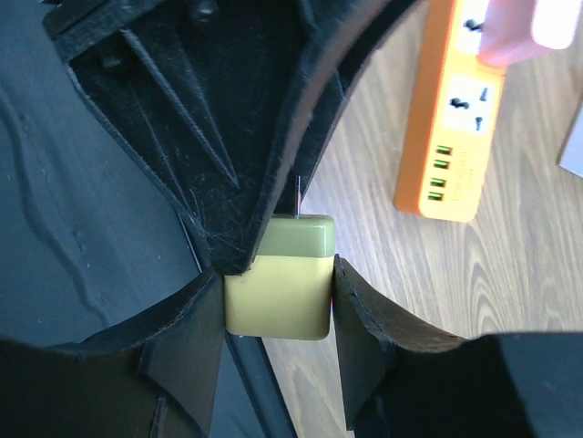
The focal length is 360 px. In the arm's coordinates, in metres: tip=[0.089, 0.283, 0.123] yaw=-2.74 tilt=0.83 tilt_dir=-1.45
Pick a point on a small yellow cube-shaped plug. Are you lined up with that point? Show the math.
Small yellow cube-shaped plug: pixel (280, 298)
Going straight down, the gripper lands at: (280, 268)
Gap right in the picture ~ -0.006 m
Gap up in the picture ~ -0.005 m
Picture right, in the arm's axes = (cos(yaw), sin(yaw)) = (cos(-2.74), sin(-2.74)) = (-0.920, -0.391)
Picture up, in the arm's axes = (-sin(yaw), cos(yaw)) = (0.391, -0.920)
Move = gap right * picture right + gap up * picture up = -0.006 * (-0.920, -0.391) + (-0.005) * (0.391, -0.920) = (0.004, 0.007) m
Target = tip + move = (0.089, 0.283) + (0.004, 0.007) = (0.093, 0.290) m
Distance to move = sqrt(0.004**2 + 0.007**2) = 0.008 m
Lined up (within 0.02 m)? 0.008 < 0.02, so yes
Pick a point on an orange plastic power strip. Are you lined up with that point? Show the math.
Orange plastic power strip: pixel (458, 90)
Going straight down, the gripper lands at: (280, 268)
Gap right in the picture ~ 0.135 m
Gap up in the picture ~ 0.096 m
Picture right, in the arm's axes = (cos(yaw), sin(yaw)) = (cos(-2.74), sin(-2.74)) = (-0.920, -0.391)
Picture up, in the arm's axes = (-sin(yaw), cos(yaw)) = (0.391, -0.920)
Move = gap right * picture right + gap up * picture up = 0.135 * (-0.920, -0.391) + 0.096 * (0.391, -0.920) = (-0.087, -0.141) m
Target = tip + move = (0.089, 0.283) + (-0.087, -0.141) = (0.002, 0.142) m
Distance to move = sqrt((-0.087)**2 + (-0.141)**2) = 0.166 m
Lined up (within 0.02 m)? 0.166 >= 0.02, so no
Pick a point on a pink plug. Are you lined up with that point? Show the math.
Pink plug: pixel (523, 29)
Going straight down, the gripper lands at: (280, 268)
Gap right in the picture ~ 0.147 m
Gap up in the picture ~ 0.120 m
Picture right, in the arm's axes = (cos(yaw), sin(yaw)) = (cos(-2.74), sin(-2.74)) = (-0.920, -0.391)
Picture up, in the arm's axes = (-sin(yaw), cos(yaw)) = (0.391, -0.920)
Move = gap right * picture right + gap up * picture up = 0.147 * (-0.920, -0.391) + 0.120 * (0.391, -0.920) = (-0.088, -0.168) m
Target = tip + move = (0.089, 0.283) + (-0.088, -0.168) = (0.001, 0.115) m
Distance to move = sqrt((-0.088)**2 + (-0.168)**2) = 0.190 m
Lined up (within 0.02 m)? 0.190 >= 0.02, so no
